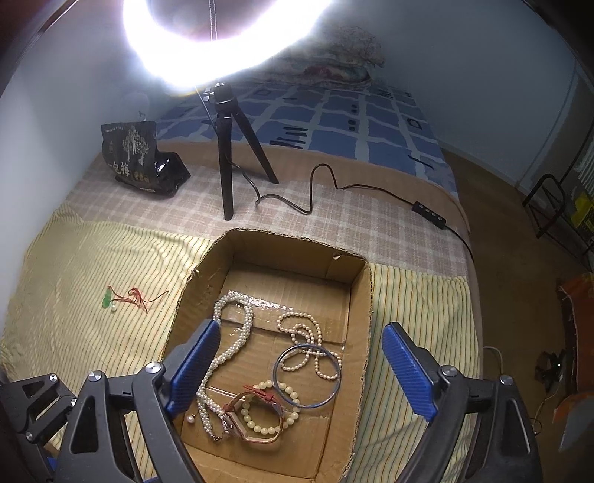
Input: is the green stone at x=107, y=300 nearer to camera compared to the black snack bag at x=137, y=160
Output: Yep.
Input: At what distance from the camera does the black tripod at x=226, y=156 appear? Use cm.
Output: Roughly 28.9 cm.
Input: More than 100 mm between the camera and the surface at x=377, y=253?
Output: Yep.
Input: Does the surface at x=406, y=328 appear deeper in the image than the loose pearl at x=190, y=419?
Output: Yep.
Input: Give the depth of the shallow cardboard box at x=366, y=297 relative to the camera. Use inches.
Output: Roughly 8.7 in.
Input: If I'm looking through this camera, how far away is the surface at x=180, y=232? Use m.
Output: Roughly 0.322 m.
